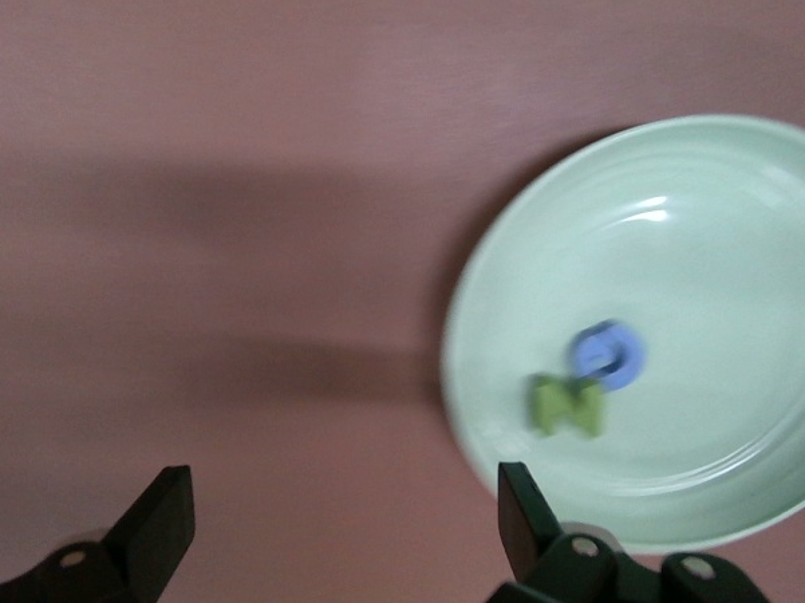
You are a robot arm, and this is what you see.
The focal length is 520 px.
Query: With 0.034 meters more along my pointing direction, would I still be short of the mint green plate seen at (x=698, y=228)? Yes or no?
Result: Yes
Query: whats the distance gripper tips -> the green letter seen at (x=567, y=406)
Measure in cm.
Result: ~12.1 centimeters
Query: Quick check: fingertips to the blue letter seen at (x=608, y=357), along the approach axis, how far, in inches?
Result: ~2.9 inches
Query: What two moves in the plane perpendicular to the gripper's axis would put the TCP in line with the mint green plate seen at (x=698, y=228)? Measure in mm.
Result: Right by 152 millimeters; up by 76 millimeters
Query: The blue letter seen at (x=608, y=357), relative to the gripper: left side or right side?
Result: Right
